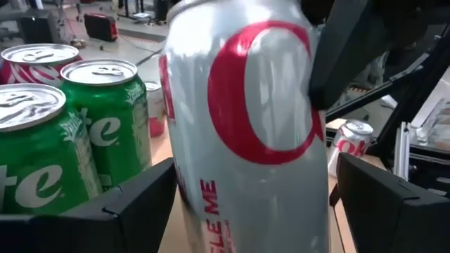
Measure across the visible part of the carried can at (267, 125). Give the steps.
Physical span ≈ 5.6 cm
Edge pixels: (170, 134), (321, 121)
Span in pixels = √((321 − 170)² + (134 − 121)²) = 152 px
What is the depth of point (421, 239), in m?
0.063
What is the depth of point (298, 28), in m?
0.073
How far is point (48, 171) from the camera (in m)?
0.126
